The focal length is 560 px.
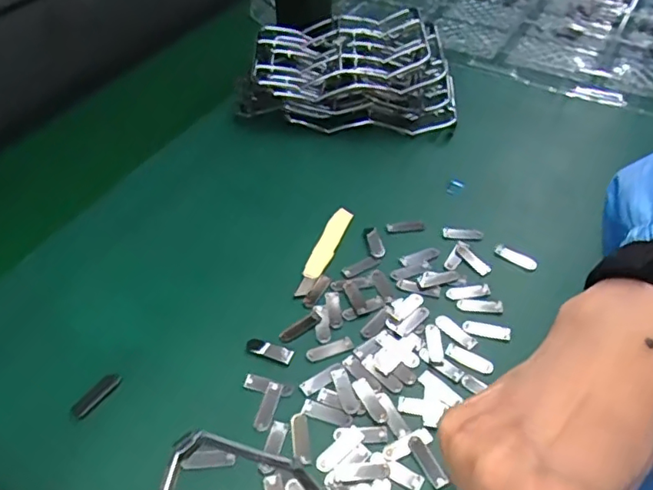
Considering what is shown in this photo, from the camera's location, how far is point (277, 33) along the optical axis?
498 millimetres

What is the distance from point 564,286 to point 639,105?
25.2cm

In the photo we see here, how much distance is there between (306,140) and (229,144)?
65 millimetres

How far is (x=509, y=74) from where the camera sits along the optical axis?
1.759ft

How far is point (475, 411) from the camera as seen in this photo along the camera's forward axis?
229 millimetres

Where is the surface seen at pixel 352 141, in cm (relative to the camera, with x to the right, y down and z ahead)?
(2.2, -8.6, 46.7)

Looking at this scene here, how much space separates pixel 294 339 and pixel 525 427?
0.157 meters

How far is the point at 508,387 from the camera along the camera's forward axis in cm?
23.3

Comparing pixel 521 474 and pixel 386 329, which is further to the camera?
pixel 386 329

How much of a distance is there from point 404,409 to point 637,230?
0.483ft

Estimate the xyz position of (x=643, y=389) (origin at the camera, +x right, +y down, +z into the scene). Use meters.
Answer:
(0.121, 0.055, 0.214)

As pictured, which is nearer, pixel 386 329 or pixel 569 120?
pixel 386 329

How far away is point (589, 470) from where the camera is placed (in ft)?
0.643

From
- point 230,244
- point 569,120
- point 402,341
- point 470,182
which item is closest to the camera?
point 402,341

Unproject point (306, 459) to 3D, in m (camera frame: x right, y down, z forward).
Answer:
(-0.010, 0.109, 0.283)

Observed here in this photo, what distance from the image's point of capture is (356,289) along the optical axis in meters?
0.359

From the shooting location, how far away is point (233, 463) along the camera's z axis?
11.16 inches

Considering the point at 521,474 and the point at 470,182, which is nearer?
the point at 521,474

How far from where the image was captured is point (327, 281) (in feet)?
1.190

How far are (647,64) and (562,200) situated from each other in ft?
0.755

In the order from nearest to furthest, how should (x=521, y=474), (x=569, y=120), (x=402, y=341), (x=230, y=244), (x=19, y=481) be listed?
(x=521, y=474)
(x=19, y=481)
(x=402, y=341)
(x=230, y=244)
(x=569, y=120)

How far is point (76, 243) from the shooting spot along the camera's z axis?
0.393 meters

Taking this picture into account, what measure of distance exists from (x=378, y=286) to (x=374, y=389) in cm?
7.5
